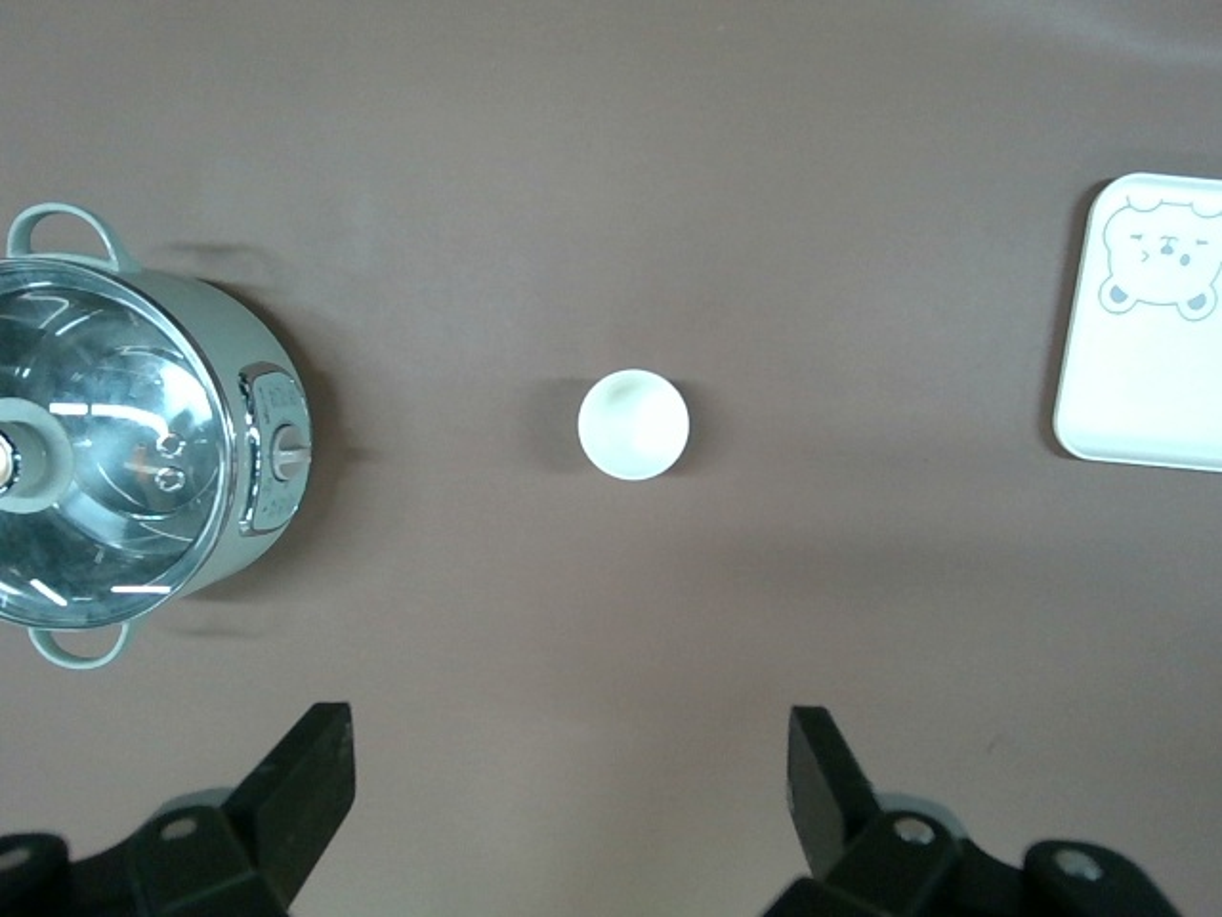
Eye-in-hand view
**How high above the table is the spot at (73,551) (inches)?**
~5 inches

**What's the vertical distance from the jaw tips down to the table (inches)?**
~18 inches

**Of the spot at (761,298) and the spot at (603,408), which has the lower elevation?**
The spot at (761,298)

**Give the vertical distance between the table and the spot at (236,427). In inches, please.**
~5 inches

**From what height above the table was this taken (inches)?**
~24 inches

